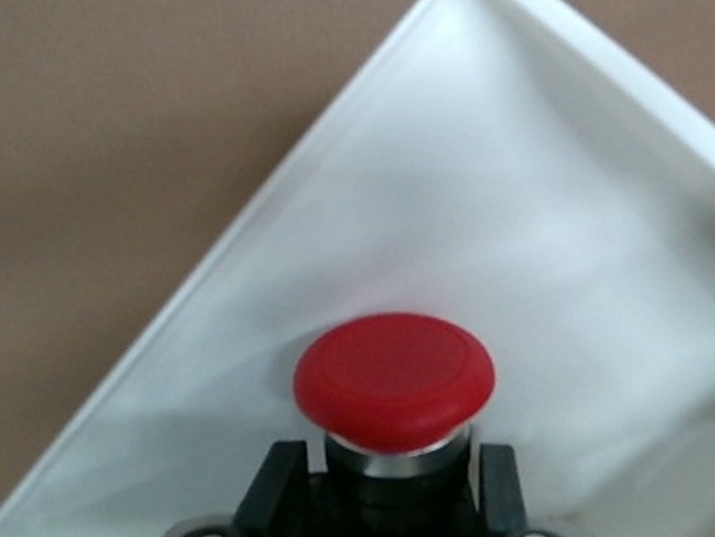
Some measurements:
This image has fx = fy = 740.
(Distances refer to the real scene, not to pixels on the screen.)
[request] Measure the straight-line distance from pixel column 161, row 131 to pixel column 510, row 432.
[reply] They're about 18.9cm apart.
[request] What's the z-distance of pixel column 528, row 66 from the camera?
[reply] It's 14.6cm away.
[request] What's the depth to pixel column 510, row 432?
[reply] 17.2cm, roughly.
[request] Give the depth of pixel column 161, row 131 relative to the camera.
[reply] 29.5cm.
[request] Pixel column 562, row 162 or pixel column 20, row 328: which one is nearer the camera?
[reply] pixel column 562, row 162
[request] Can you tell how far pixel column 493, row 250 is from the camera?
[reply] I'd say 16.0cm.
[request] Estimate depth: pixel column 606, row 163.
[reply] Maybe 15.0cm.
